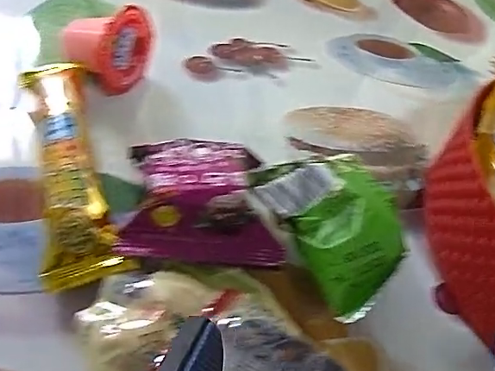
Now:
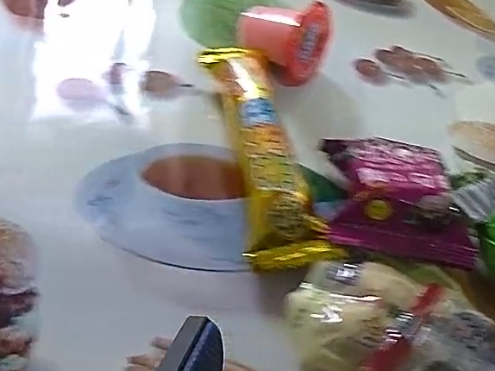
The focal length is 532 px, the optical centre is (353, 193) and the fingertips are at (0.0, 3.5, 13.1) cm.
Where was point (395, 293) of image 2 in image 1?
[182, 303]
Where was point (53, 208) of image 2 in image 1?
out of view
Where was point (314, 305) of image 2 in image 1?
[99, 322]
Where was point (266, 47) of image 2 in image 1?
[83, 59]
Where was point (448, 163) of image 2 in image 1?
[274, 155]
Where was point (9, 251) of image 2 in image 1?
out of view
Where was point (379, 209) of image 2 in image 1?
[167, 215]
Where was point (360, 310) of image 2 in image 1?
[141, 324]
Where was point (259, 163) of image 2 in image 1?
[53, 180]
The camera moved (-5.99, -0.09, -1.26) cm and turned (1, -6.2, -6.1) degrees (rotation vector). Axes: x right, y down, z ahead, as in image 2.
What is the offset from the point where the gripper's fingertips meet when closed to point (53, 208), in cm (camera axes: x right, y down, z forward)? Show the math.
In image 1: out of view, so can't triangulate
Depth by eye ≈ 18.7 cm
Right of the camera ≈ -12.0 cm
Down from the camera ≈ 0.6 cm
From the fingertips = (right, down, depth) - fingertips = (-12.0, 0.6, 18.7) - (0.0, 3.5, 13.1) = (-12.0, -2.9, 5.6) cm
Between the fingers? no
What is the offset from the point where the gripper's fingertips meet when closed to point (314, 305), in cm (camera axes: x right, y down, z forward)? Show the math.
In image 1: (99, 322)
Lens distortion: too large to triangulate
Depth by eye ≈ 18.5 cm
Right of the camera = (x - centre x) · depth / focal length = (314 - 353) · 18.5 / 532 = -1.4 cm
Down from the camera = (y - centre y) · depth / focal length = (305 - 193) · 18.5 / 532 = 3.9 cm
From the fingertips = (right, down, depth) - fingertips = (-1.4, 3.9, 18.5) - (0.0, 3.5, 13.1) = (-1.4, 0.4, 5.4) cm
Between the fingers? no
